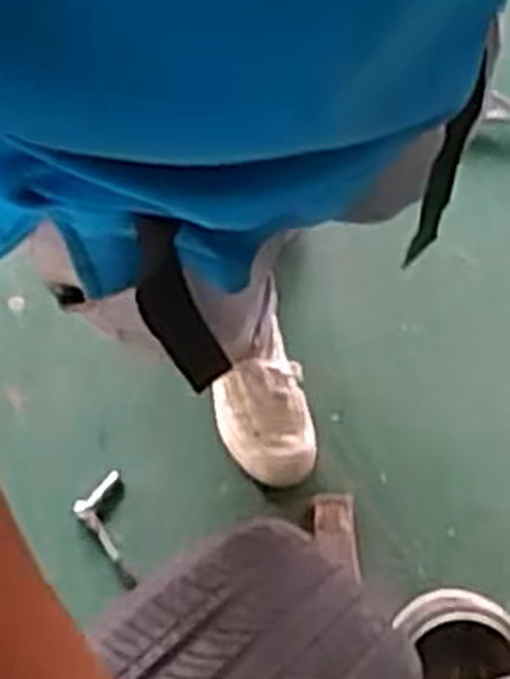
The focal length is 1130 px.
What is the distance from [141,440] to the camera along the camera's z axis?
4.675 feet

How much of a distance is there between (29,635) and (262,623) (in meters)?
0.480

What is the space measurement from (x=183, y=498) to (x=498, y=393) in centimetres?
42.2

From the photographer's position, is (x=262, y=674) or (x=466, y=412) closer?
(x=262, y=674)

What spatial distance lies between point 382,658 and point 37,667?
599 millimetres

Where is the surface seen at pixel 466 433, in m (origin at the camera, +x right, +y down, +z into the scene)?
(0.271, 0.119, 1.438)

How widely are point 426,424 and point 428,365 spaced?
78 millimetres

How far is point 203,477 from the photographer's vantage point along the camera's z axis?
4.643 feet

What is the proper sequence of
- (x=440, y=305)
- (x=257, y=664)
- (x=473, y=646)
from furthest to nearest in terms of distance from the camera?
(x=440, y=305), (x=473, y=646), (x=257, y=664)

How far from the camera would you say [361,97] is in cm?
40.8

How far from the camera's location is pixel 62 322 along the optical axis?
1.453 meters

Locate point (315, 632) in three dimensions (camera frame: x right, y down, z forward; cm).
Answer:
(4.7, 22.4, 87.7)

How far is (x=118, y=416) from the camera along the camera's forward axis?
1434 millimetres

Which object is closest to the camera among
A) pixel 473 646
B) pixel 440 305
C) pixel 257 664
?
pixel 257 664

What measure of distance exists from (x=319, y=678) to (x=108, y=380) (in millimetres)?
671

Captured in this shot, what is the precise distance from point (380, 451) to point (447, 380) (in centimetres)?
12.8

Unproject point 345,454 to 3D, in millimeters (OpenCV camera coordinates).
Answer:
(115, 145, 1431)

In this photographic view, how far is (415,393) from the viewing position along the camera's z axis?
145.7 centimetres

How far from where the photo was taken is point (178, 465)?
1418mm

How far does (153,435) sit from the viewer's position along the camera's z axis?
1.429 metres

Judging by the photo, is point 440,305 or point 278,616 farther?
point 440,305

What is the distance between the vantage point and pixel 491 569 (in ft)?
4.528
